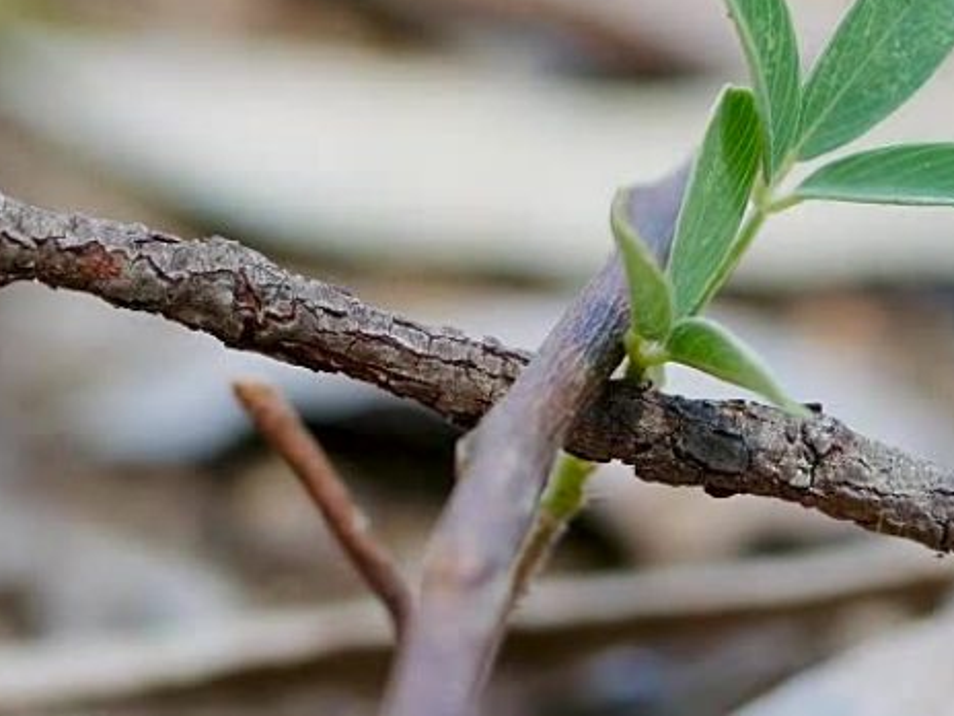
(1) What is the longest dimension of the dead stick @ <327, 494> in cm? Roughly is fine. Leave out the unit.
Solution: 3
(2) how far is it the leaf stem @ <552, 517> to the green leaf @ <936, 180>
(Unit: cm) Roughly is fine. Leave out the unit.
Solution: 5
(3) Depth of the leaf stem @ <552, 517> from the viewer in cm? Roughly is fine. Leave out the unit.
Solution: 27
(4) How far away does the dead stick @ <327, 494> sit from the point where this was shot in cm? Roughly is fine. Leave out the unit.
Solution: 29
